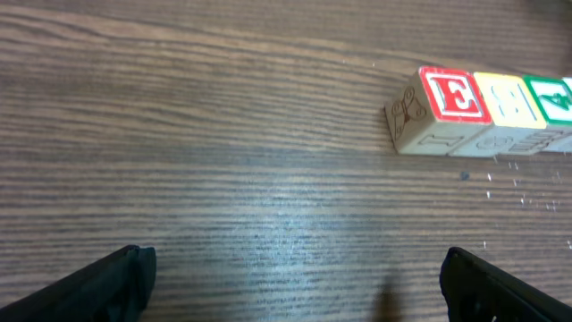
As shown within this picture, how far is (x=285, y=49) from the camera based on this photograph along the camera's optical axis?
0.161 m

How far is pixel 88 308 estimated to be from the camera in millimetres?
69

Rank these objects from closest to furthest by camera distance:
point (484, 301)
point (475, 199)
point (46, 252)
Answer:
1. point (484, 301)
2. point (46, 252)
3. point (475, 199)

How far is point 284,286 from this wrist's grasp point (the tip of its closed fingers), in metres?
0.017

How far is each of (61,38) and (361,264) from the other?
168 mm

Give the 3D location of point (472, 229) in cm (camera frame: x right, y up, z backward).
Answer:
(8.7, -3.2, -13.5)

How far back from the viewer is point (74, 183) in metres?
0.107

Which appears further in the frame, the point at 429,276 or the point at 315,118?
the point at 315,118

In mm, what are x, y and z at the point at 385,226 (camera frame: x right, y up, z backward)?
(43, -28, -126)

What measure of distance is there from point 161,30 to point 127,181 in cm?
8.4

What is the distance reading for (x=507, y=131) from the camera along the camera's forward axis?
0.428ft

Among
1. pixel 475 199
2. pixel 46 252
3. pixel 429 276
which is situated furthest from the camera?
pixel 475 199

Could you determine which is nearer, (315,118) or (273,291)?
(273,291)

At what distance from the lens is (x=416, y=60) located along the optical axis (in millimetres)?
181

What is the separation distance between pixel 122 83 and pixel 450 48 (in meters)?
0.200

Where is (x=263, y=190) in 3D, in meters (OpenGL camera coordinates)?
(-0.010, -0.012, -0.122)

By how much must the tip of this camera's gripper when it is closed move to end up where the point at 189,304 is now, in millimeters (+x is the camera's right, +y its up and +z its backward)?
(-32, -15, -2)

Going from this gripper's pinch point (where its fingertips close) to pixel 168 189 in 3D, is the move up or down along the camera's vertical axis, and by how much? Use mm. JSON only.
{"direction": "up", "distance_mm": 23}

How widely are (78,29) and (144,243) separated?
111mm

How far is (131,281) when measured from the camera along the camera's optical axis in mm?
87

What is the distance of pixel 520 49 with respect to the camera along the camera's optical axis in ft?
0.700

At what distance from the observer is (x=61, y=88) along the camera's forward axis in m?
0.122

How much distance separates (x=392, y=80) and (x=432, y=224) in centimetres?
8.5

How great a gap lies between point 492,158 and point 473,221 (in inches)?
1.72

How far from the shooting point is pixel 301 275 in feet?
0.360

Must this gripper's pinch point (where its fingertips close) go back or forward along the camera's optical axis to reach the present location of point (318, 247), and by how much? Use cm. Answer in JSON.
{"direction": "forward", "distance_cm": 2.1}

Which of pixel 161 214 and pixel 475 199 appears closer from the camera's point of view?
pixel 161 214
